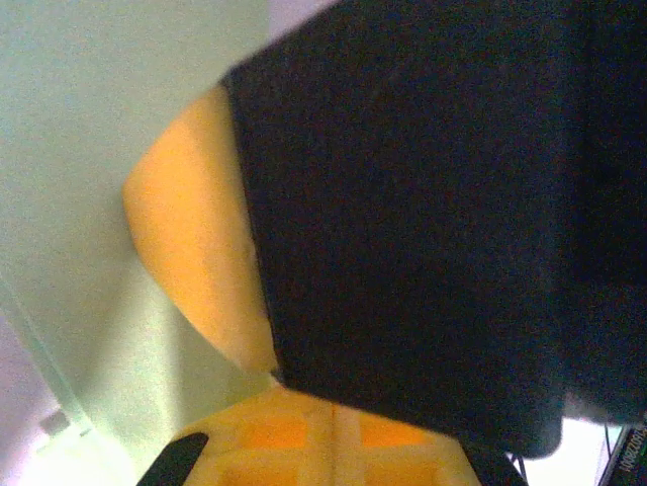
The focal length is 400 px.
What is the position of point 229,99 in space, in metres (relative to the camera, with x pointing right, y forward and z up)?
(-0.009, 0.040, 0.015)

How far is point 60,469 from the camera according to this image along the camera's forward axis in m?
0.067

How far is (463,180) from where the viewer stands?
0.119 ft

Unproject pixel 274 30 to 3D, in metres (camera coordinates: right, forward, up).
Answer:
(-0.011, 0.089, 0.048)

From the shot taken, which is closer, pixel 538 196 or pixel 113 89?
pixel 538 196

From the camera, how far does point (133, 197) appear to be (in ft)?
0.206

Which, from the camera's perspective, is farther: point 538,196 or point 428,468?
point 428,468

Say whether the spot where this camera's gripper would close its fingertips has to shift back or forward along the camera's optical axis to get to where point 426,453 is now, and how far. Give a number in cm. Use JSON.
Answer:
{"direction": "back", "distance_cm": 3.4}

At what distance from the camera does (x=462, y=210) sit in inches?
1.46

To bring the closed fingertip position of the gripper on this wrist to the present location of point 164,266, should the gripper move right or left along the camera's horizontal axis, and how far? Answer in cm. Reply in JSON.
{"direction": "left", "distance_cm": 2.5}

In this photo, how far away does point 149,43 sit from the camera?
2.86 inches

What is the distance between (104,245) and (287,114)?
48mm

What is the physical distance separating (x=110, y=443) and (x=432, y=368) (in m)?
0.062

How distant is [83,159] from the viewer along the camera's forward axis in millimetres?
67

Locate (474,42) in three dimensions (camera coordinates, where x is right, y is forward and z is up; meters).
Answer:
(0.013, 0.034, 0.017)

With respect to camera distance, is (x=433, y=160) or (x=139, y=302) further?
(x=139, y=302)

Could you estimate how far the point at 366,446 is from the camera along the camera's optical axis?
63 millimetres

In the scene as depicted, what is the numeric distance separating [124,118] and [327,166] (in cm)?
5.0

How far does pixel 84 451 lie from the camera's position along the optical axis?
6.9cm

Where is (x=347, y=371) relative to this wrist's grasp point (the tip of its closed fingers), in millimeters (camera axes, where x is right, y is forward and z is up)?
(2, -47, 19)

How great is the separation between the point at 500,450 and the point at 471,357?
0.49 inches

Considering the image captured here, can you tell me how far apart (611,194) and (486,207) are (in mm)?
12

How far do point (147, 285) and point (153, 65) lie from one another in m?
0.041

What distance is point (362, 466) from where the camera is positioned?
57 mm

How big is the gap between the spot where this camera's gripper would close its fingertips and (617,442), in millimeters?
286
